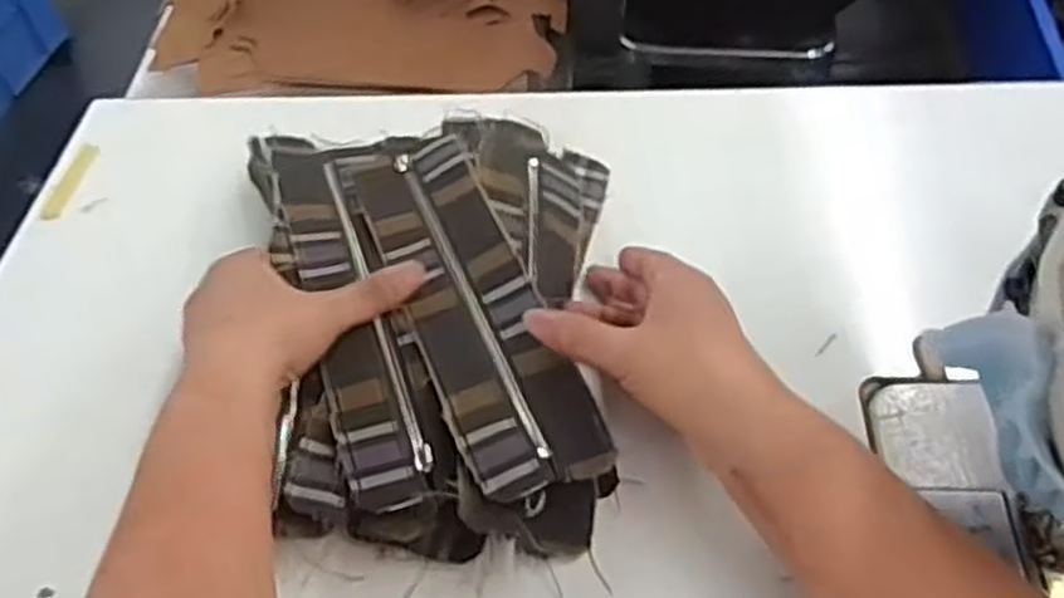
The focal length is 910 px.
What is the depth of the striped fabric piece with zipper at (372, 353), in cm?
48.8
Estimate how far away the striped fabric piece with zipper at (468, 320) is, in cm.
48.7
